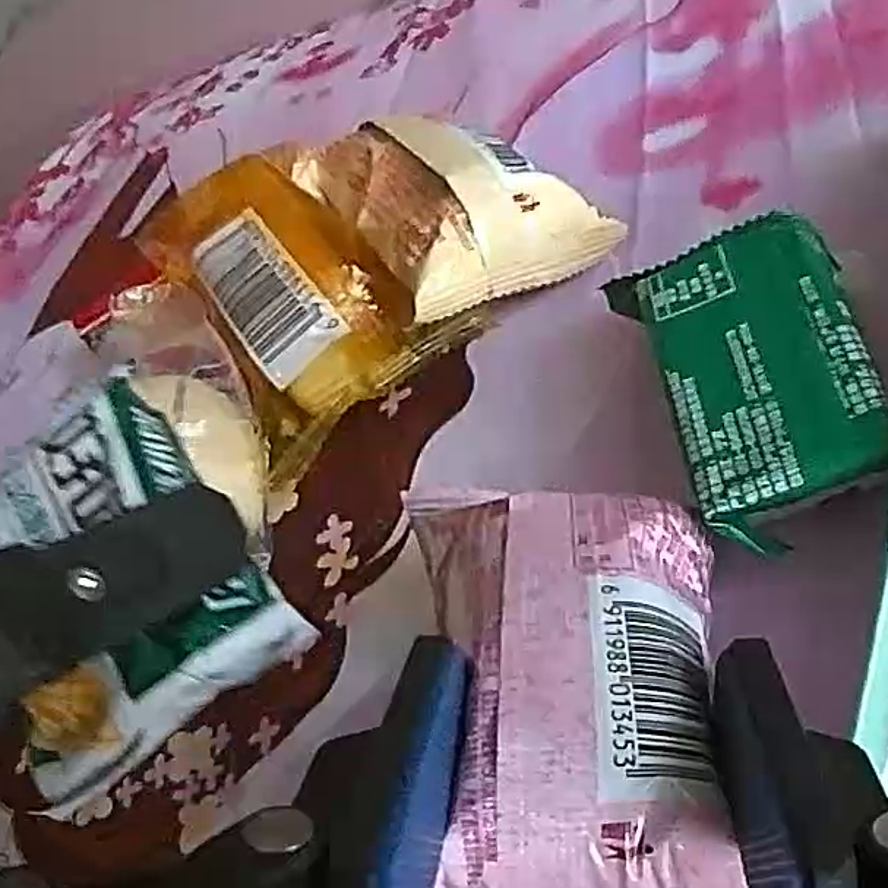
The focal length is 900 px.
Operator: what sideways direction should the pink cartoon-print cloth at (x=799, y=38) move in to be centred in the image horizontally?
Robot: left
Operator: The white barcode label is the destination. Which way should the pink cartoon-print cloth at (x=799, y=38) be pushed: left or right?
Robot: left
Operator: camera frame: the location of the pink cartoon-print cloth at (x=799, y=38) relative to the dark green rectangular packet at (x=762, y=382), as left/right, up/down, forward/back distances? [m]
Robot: right 0.033 metres, up 0.111 metres, forward 0.083 metres
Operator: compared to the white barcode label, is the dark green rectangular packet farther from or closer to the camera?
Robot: farther
